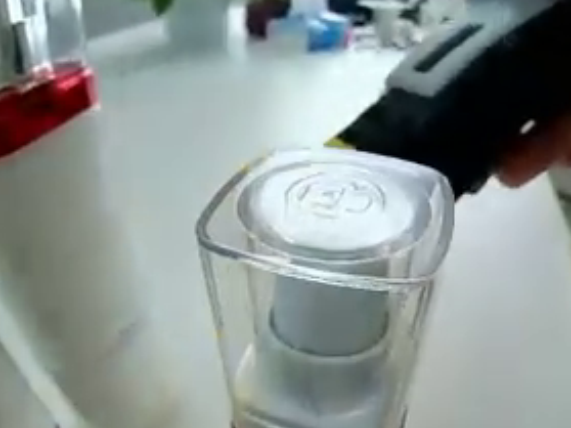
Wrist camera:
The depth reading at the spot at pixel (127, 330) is 4.8 in.
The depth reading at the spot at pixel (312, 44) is 28.9 in.
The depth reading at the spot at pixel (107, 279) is 4.4 in.
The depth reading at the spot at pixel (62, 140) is 3.5 in.
